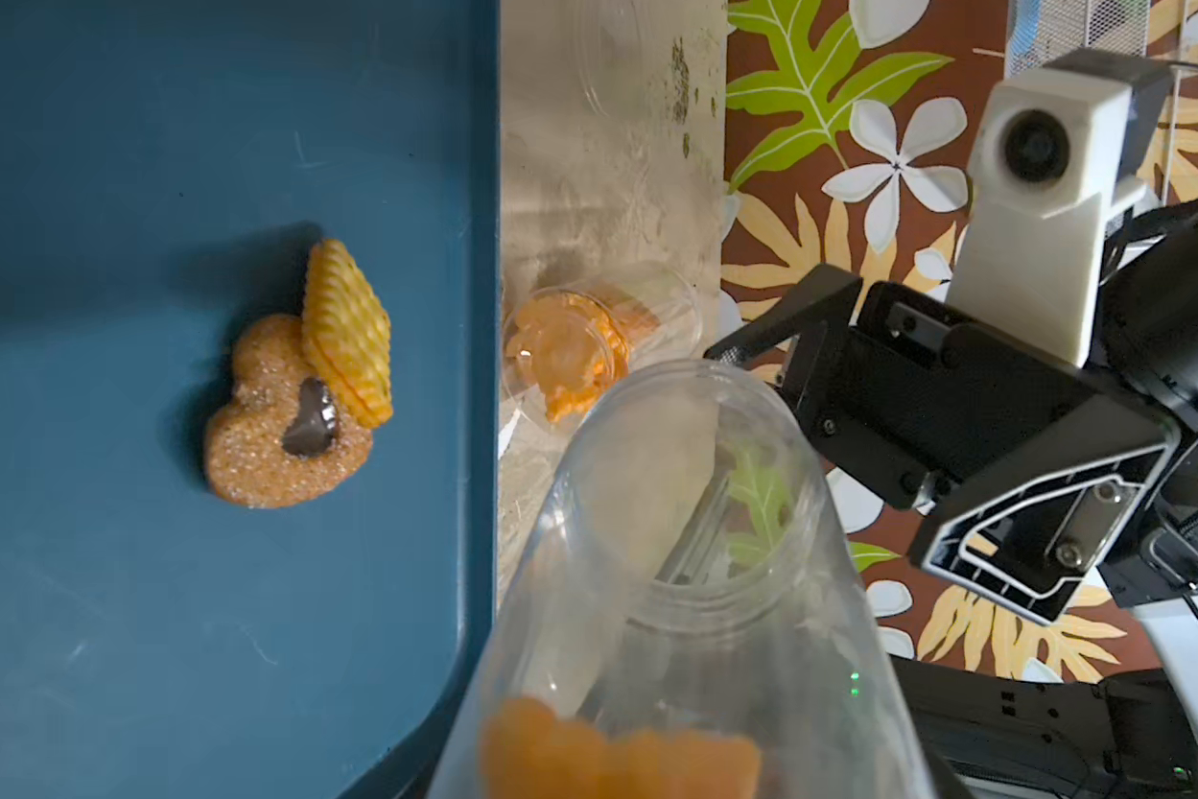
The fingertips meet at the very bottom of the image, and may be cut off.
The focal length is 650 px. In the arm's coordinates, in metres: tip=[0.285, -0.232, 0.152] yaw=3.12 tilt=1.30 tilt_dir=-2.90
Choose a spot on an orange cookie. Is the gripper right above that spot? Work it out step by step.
Orange cookie: at (283, 444)
Where the gripper would land: (44, 647)
Error right in the picture ≈ 0.050 m
Error up in the picture ≈ 0.029 m
Picture right, in the arm's axes = (cos(yaw), sin(yaw)) = (cos(3.12), sin(3.12)) = (-1.000, 0.022)
Picture up, in the arm's axes = (-sin(yaw), cos(yaw)) = (-0.022, -1.000)
Move = error right · picture right + error up · picture up = 0.050 · (-1.000, 0.022) + 0.029 · (-0.022, -1.000) = (-0.051, -0.028) m
Target = tip + move = (0.285, -0.232) + (-0.051, -0.028) = (0.234, -0.260) m
Distance to move = √((-0.051)² + (-0.028)²) = 0.058 m
Lined up (within 0.02 m)? 0.058 ≥ 0.02, so no
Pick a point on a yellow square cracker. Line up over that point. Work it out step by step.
Yellow square cracker: at (347, 320)
Where the gripper would land: (44, 647)
Error right in the picture ≈ 0.065 m
Error up in the picture ≈ 0.058 m
Picture right, in the arm's axes = (cos(yaw), sin(yaw)) = (cos(3.12), sin(3.12)) = (-1.000, 0.022)
Picture up, in the arm's axes = (-sin(yaw), cos(yaw)) = (-0.022, -1.000)
Move = error right · picture right + error up · picture up = 0.065 · (-1.000, 0.022) + 0.058 · (-0.022, -1.000) = (-0.066, -0.057) m
Target = tip + move = (0.285, -0.232) + (-0.066, -0.057) = (0.219, -0.289) m
Distance to move = √((-0.066)² + (-0.057)²) = 0.087 m
Lined up before moving (within 0.02 m)? 0.087 ≥ 0.02, so no
